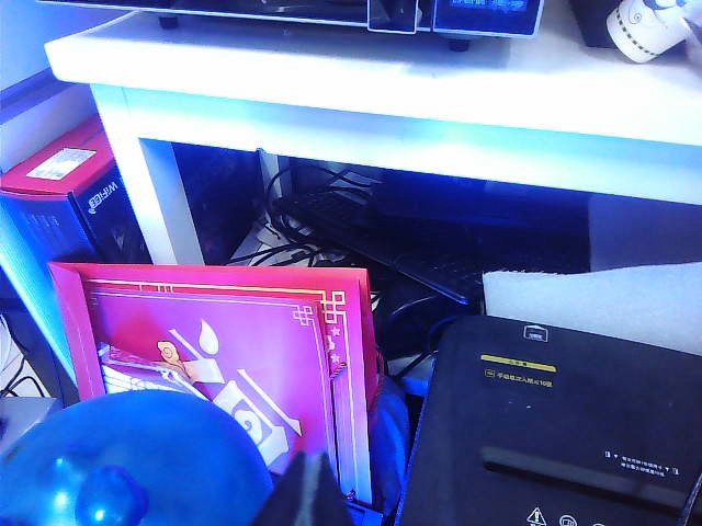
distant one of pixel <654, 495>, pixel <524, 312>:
Pixel <524, 312>.
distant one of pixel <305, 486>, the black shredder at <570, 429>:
The black shredder at <570, 429>.
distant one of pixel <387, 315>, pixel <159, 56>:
Pixel <387, 315>.
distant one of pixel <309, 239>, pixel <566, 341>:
Pixel <309, 239>.
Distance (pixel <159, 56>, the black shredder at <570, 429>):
48.6 centimetres.
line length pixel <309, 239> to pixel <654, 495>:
52.9 centimetres.
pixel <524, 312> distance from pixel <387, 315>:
15.0 centimetres.
